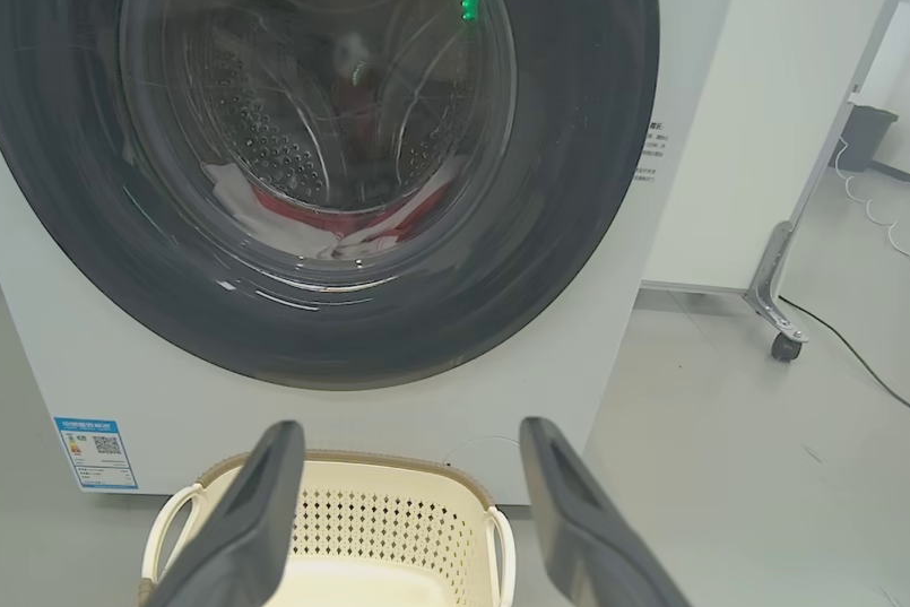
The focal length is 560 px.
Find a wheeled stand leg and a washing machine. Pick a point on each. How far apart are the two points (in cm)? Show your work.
Wheeled stand leg: at (791, 339), depth ~ 98.2 cm
Washing machine: at (218, 249), depth ~ 43.5 cm
Offset across the image ~ 84.8 cm
Depth offset = 98.2 - 43.5 = 54.7 cm
Distance = sqrt(offset across the image**2 + depth offset**2) = sqrt(84.8**2 + 54.7**2) = 100.9 cm
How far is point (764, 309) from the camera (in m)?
1.05
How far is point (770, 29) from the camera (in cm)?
82.3
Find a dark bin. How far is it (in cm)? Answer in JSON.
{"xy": [867, 124], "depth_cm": 224.7}
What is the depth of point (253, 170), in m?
0.48
